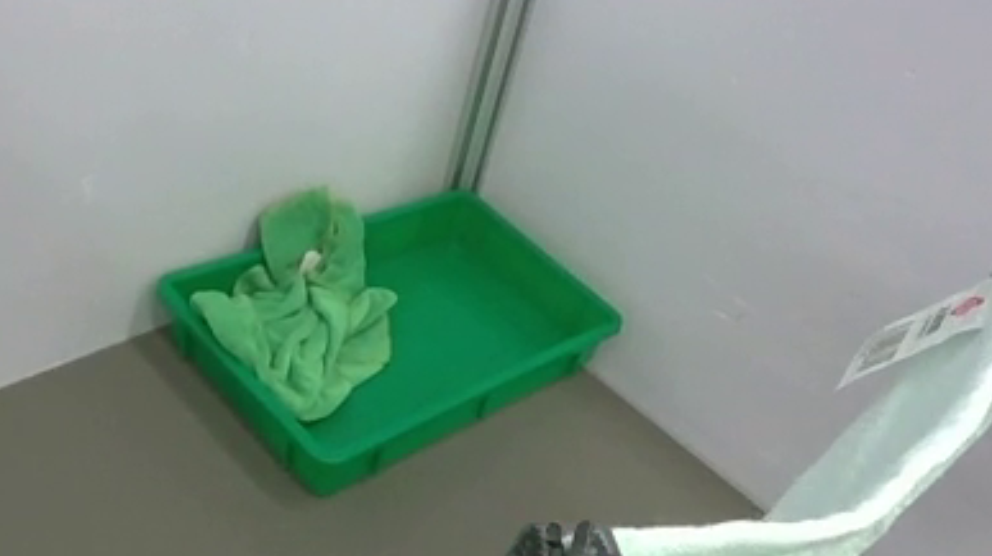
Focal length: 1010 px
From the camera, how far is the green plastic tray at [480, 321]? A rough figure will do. It's about 103 cm away.
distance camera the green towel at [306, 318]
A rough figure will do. It's 89 cm away.
